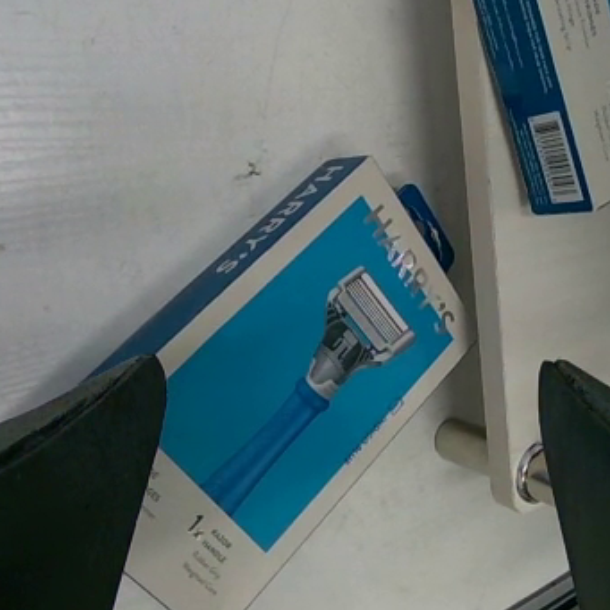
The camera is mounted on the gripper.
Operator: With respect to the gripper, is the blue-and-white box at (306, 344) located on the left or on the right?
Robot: left
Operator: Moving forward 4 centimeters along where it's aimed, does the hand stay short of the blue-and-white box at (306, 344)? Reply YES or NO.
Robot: YES.
